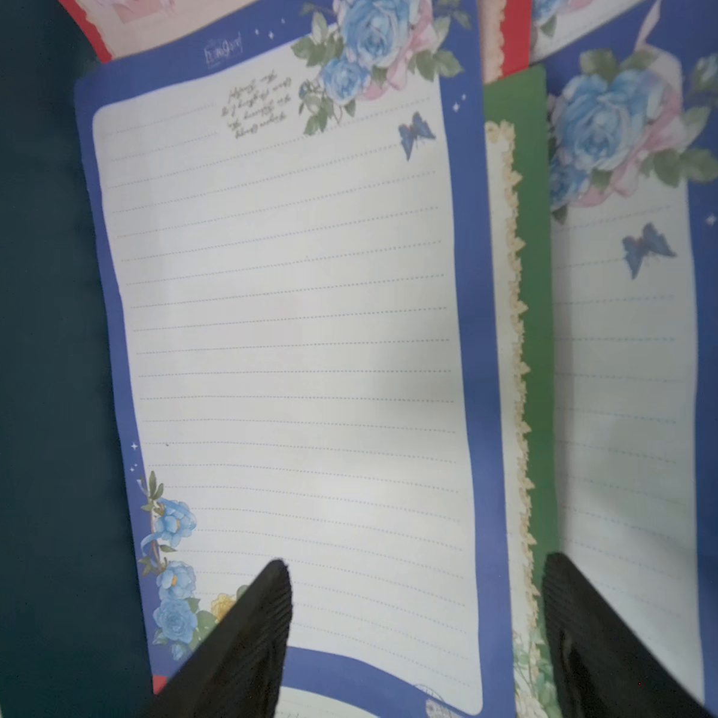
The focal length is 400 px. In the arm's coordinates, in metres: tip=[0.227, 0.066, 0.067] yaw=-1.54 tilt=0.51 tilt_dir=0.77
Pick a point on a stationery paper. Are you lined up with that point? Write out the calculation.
Stationery paper: pixel (291, 347)
Going straight down, the gripper lands at: (457, 504)
Offset right in the picture ≈ -0.063 m
Offset up in the picture ≈ 0.047 m
Picture right, in the arm's axes = (cos(yaw), sin(yaw)) = (cos(-1.54), sin(-1.54)) = (0.031, -1.000)
Picture up, in the arm's axes = (-sin(yaw), cos(yaw)) = (1.000, 0.031)
Move = offset right × picture right + offset up × picture up = -0.063 × (0.031, -1.000) + 0.047 × (1.000, 0.031) = (0.045, 0.064) m
Target = tip + move = (0.227, 0.066) + (0.045, 0.064) = (0.272, 0.130) m
Length of the move = √(0.045² + 0.064²) = 0.078 m
Lined up (within 0.02 m)? 0.078 ≥ 0.02, so no
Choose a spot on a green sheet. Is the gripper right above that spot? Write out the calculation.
Green sheet: pixel (533, 249)
Going straight down, the gripper lands at: (457, 504)
Offset right in the picture ≈ 0.022 m
Offset up in the picture ≈ 0.075 m
Picture right, in the arm's axes = (cos(yaw), sin(yaw)) = (cos(-1.54), sin(-1.54)) = (0.031, -1.000)
Picture up, in the arm's axes = (-sin(yaw), cos(yaw)) = (1.000, 0.031)
Move = offset right × picture right + offset up × picture up = 0.022 × (0.031, -1.000) + 0.075 × (1.000, 0.031) = (0.076, -0.020) m
Target = tip + move = (0.227, 0.066) + (0.076, -0.020) = (0.303, 0.046) m
Length of the move = √(0.076² + (-0.020)²) = 0.079 m
Lined up (within 0.02 m)? 0.079 ≥ 0.02, so no
